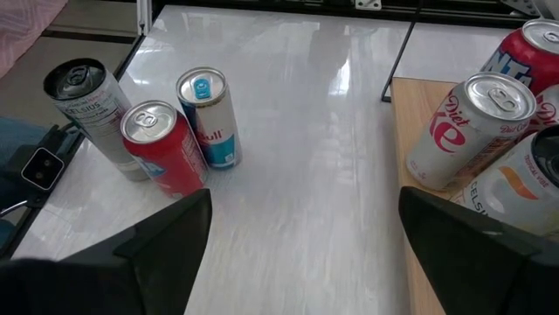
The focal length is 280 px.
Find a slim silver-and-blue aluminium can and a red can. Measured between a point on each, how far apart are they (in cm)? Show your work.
Slim silver-and-blue aluminium can: at (203, 88), depth ≈ 27.7 cm
Red can: at (160, 140), depth ≈ 26.1 cm
Difference in the image plane ≈ 6.2 cm
Depth difference = 27.7 - 26.1 = 1.6 cm
Distance = sqrt(difference in the image plane^2 + depth difference^2) = sqrt(6.2^2 + 1.6^2) = 6.4 cm
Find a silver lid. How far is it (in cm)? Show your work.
Position in the image: (148, 122)
Edges: (121, 122), (175, 122)
Span in the image = 175 - 121 = 54 px
Real span ≈ 5.1 cm
Distance = focal length * real span / span in the image = 280 * 5.1 / 54 = 26.4 cm
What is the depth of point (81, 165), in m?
0.39
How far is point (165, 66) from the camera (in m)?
0.50
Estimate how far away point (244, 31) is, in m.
0.55
